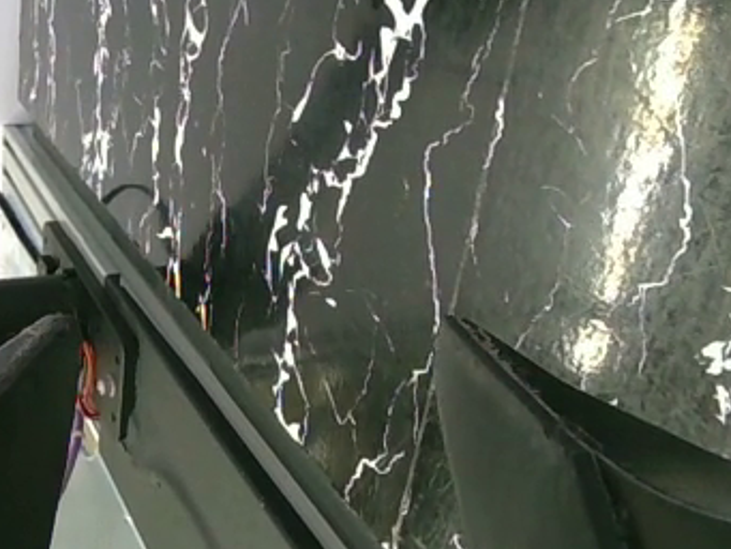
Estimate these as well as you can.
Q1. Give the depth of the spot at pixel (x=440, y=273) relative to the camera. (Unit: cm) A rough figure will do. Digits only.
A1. 25

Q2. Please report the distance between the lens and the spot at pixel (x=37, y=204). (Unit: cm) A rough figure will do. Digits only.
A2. 67

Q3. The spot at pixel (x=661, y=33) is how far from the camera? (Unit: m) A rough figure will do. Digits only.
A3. 0.18

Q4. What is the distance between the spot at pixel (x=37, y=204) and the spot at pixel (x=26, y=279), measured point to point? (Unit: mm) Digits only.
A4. 169

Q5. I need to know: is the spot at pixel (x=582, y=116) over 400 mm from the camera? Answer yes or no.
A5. no

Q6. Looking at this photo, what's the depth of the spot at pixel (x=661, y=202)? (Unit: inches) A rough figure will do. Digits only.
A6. 7

